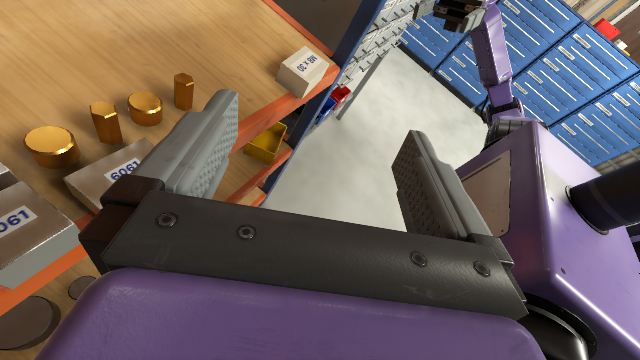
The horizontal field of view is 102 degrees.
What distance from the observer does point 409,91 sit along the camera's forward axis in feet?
10.049

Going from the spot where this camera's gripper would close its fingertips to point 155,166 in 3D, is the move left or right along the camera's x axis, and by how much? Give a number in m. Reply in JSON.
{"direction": "left", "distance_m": 0.054}

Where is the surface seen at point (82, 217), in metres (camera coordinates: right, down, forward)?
(-0.288, 0.045, 0.317)

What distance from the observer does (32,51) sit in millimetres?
395

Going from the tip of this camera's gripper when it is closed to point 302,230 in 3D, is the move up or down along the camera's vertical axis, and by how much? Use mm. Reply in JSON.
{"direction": "down", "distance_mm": 40}

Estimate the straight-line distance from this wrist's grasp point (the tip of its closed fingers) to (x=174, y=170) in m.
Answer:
0.085

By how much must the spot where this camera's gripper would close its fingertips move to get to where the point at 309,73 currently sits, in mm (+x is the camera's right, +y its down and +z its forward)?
(-25, -213, 440)

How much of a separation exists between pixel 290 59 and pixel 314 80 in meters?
0.069

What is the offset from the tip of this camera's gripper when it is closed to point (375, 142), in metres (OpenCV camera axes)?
(0.479, -0.297, 2.112)

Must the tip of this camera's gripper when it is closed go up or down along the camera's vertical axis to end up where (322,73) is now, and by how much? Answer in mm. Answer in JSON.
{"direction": "up", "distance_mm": 235}

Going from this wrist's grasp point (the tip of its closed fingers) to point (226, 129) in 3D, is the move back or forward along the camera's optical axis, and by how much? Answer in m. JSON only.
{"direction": "back", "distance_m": 0.025}

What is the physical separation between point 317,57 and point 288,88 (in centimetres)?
11.7

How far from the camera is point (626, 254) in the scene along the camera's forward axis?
12.47 inches

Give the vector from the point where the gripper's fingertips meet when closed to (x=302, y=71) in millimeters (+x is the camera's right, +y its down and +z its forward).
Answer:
(-40, -214, 432)

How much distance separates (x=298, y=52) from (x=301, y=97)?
11.0cm

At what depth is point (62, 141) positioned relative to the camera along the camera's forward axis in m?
0.317

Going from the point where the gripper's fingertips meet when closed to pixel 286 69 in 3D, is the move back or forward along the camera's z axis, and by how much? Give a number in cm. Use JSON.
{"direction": "forward", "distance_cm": 42.2}

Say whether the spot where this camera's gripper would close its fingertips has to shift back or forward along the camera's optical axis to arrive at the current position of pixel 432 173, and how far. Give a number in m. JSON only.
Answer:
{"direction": "back", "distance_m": 0.034}

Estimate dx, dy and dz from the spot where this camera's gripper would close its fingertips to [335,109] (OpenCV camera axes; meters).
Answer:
(0.106, -0.458, 1.650)

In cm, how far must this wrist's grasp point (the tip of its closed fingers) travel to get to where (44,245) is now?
30.3
